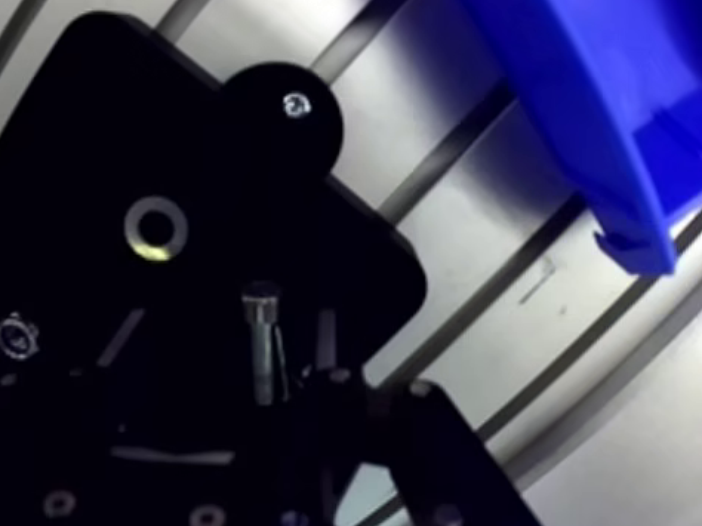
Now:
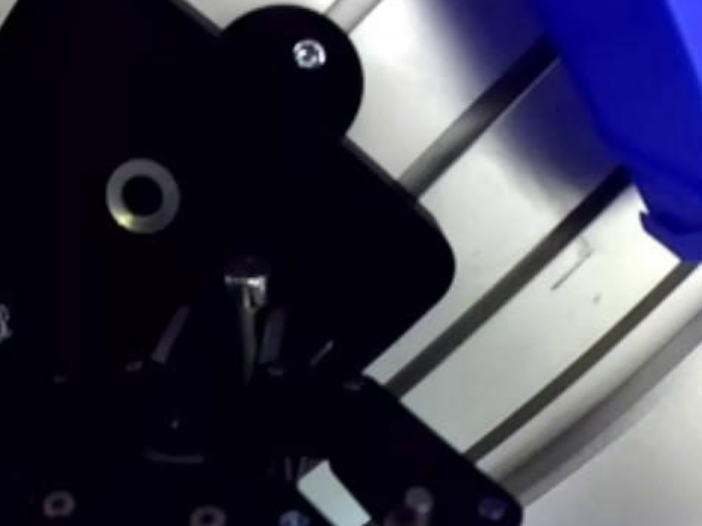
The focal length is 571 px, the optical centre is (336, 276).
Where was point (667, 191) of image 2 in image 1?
[612, 215]
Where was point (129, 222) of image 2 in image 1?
[145, 251]
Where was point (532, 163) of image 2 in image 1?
[496, 193]
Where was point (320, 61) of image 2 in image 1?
[306, 111]
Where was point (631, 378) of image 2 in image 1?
[600, 383]
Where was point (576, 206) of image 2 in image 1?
[538, 229]
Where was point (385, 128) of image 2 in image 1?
[364, 166]
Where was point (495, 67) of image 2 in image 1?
[459, 110]
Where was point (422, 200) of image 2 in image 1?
[399, 228]
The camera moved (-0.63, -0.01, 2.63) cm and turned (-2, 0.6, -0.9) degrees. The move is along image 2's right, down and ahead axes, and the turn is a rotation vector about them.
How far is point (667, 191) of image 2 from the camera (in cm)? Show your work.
Match in image 1: (612, 215)
Lens distortion: too large to triangulate
Depth ≈ 13.3 cm
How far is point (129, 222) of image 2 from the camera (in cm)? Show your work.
Match in image 1: (145, 251)
Lens distortion: too large to triangulate
Depth ≈ 16.6 cm
